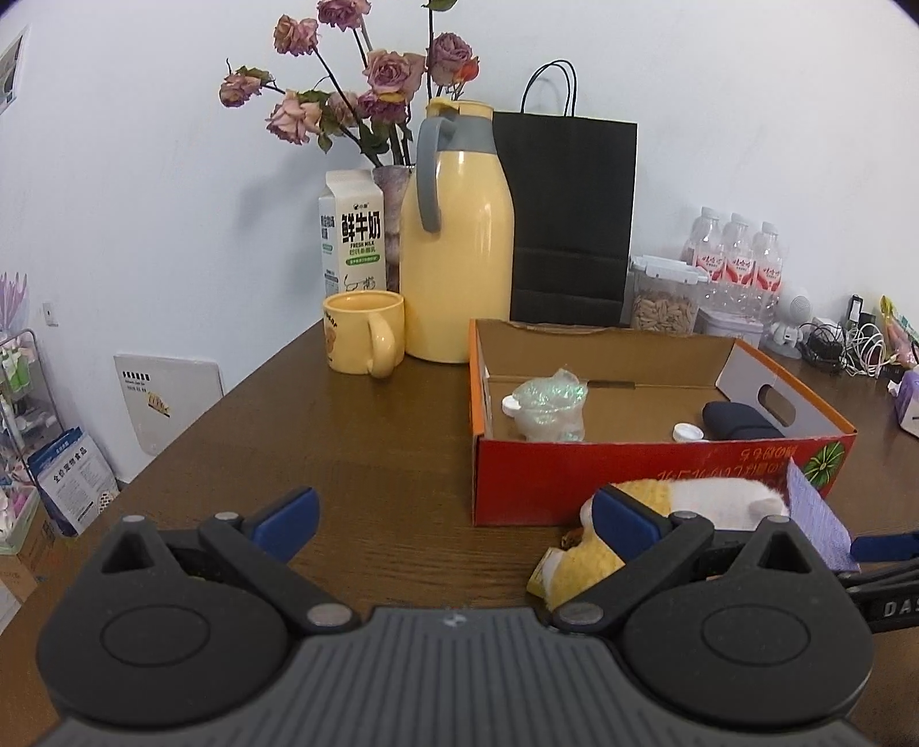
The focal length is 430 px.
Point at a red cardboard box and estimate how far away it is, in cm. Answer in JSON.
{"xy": [649, 382], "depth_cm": 46.5}
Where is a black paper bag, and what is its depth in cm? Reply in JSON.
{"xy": [569, 169], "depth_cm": 52.4}
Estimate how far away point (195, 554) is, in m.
0.08
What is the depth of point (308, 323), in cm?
80.4
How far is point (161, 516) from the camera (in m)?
0.25
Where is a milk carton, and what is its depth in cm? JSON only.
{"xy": [349, 200], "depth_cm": 51.8}
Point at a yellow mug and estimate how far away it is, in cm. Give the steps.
Position in the image: (365, 322)
Edge pixels: (325, 334), (404, 334)
Size in pixels = 404 - 325 = 79 px
Physical size ≈ 9.0 cm
Depth = focal length · physical size / size in pixels = 430 · 9.0 / 79 = 49.0 cm
